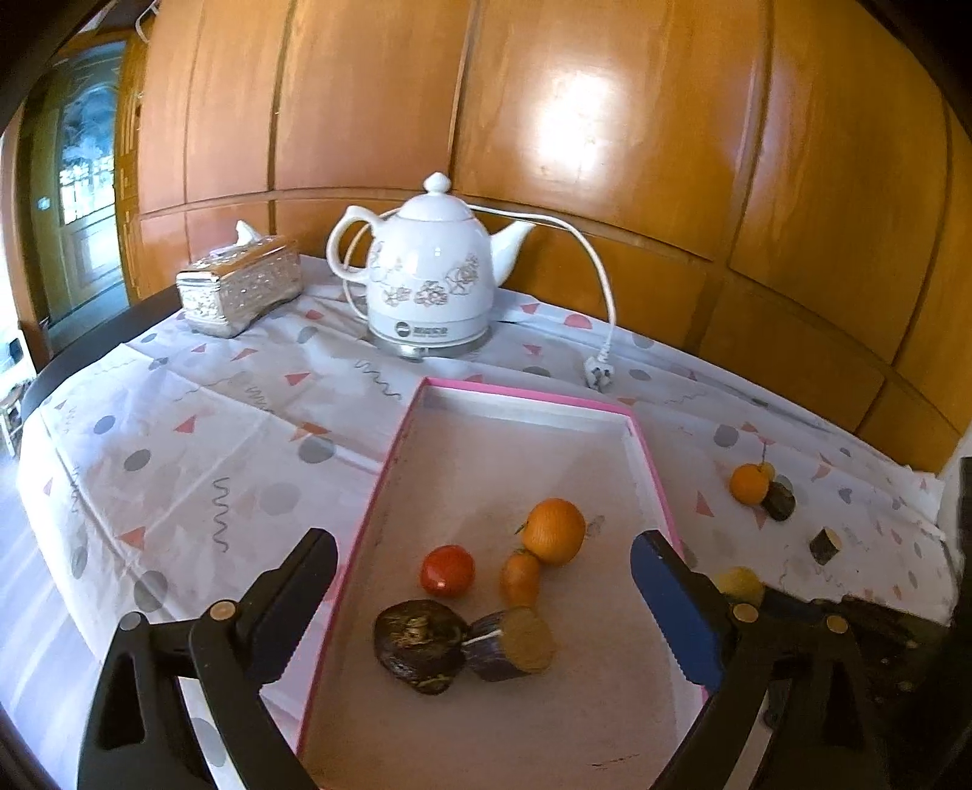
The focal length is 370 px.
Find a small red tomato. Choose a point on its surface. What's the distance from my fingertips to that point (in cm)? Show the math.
Where the fingertips would meet: at (481, 520), depth: about 13.1 cm
Small red tomato: at (447, 574), depth: about 18.2 cm
Ahead = object depth - fingertip depth = 18.2 - 13.1 = 5.1 cm
Right of the fingertips: about -1.8 cm
Down from the fingertips: about 4.4 cm
Straight-line distance = sqrt(ahead^2 + right^2 + down^2) = sqrt(5.1^2 + (-1.8)^2 + 4.4^2) = 7.0 cm
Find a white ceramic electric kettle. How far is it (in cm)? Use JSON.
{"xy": [433, 270], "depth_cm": 34.7}
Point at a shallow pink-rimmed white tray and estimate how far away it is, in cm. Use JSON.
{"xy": [477, 454], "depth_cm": 28.6}
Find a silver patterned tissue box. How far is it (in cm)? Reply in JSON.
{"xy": [228, 289], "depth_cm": 37.1}
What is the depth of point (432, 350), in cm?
40.2
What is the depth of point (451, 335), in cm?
39.6
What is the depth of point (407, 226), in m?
0.339
